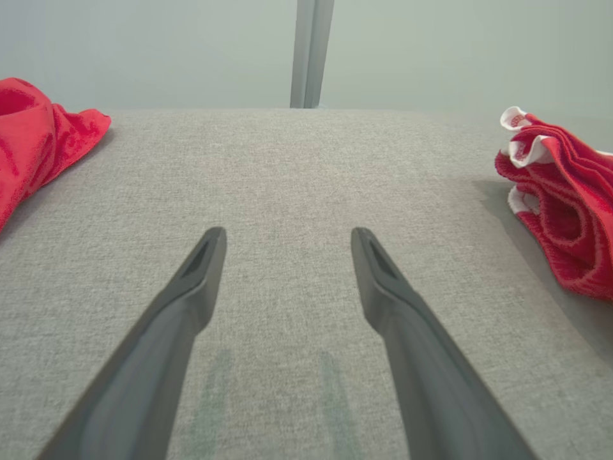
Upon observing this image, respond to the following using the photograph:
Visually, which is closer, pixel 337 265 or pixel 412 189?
pixel 337 265

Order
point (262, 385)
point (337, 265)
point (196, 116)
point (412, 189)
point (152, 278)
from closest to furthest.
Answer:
point (262, 385)
point (152, 278)
point (337, 265)
point (412, 189)
point (196, 116)

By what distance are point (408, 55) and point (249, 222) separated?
2.148 ft

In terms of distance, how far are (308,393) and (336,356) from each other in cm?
2.1

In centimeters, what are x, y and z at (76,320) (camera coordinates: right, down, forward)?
(-11.1, 4.4, 14.1)

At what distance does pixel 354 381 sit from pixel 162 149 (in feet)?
0.753

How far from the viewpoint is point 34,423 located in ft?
0.365

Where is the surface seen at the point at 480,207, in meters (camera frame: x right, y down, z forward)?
(0.130, -0.017, 0.242)

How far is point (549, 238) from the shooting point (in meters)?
0.204

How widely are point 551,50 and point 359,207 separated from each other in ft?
2.772

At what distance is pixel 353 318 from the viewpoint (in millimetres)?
162

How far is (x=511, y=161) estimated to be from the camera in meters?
0.220

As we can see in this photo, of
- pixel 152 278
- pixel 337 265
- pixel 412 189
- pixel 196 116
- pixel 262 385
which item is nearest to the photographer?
pixel 262 385

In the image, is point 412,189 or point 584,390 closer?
point 584,390

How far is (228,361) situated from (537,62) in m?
0.961

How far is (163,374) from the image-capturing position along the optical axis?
0.199 feet

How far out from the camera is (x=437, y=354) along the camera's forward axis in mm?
67

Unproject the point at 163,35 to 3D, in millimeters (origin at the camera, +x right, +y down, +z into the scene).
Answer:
(-263, -360, 533)

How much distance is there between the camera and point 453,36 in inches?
26.22

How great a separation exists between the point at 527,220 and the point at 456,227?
0.051m

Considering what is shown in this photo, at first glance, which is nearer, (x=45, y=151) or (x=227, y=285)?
(x=227, y=285)

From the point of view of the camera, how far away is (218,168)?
0.243m

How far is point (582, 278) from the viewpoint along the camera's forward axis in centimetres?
17.8
